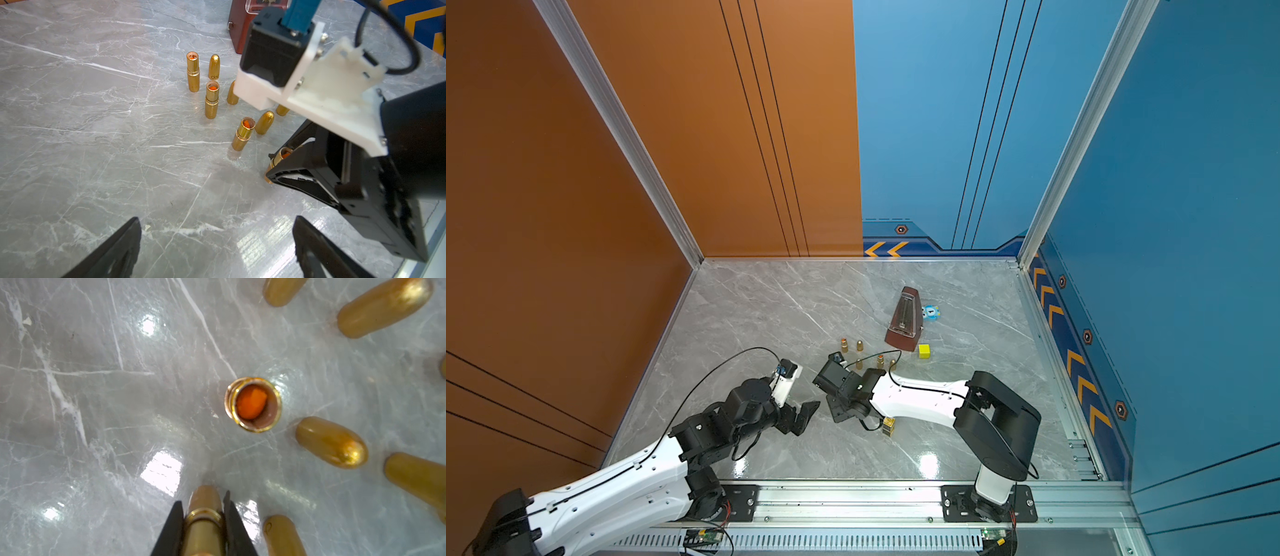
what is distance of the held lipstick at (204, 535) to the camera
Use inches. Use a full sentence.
The held lipstick at (204, 535) sits 2.8 inches from the camera.
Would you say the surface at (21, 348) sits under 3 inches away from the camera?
no
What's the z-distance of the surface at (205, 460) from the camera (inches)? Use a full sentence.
From the viewpoint of this photo, the surface at (205, 460) is 5.0 inches away.
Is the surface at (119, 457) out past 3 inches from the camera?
yes
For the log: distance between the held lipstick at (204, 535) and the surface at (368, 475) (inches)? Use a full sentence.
In the real scene, the held lipstick at (204, 535) and the surface at (368, 475) are separated by 4.2 inches, point to point.
